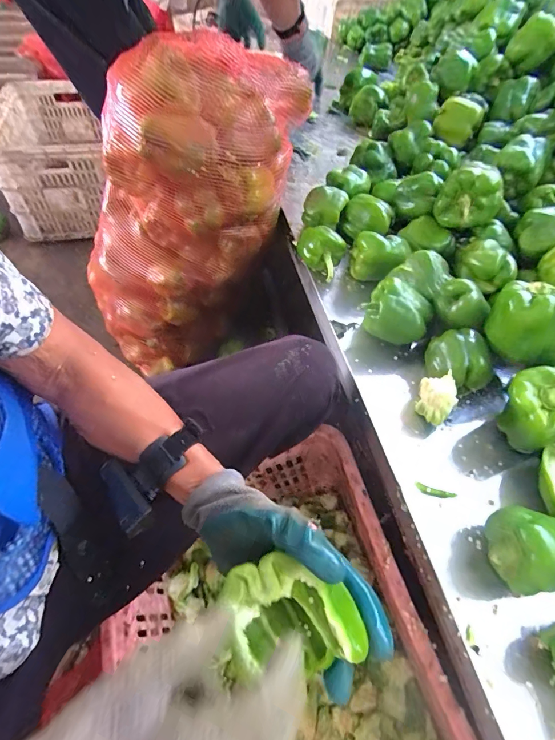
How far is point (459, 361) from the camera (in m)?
0.449
